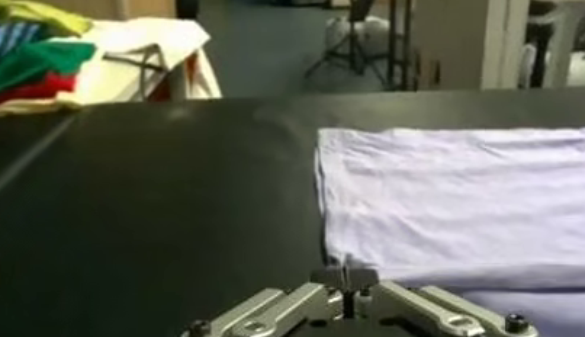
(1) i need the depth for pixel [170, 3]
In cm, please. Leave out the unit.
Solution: 245.5
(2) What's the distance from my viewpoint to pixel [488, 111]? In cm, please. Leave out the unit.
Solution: 52.7
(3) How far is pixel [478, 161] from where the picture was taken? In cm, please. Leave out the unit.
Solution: 42.0
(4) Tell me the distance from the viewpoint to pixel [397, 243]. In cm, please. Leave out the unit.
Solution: 32.2
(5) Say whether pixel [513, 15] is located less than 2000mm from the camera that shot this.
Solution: yes
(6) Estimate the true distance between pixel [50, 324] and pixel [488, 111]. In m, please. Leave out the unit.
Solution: 0.463
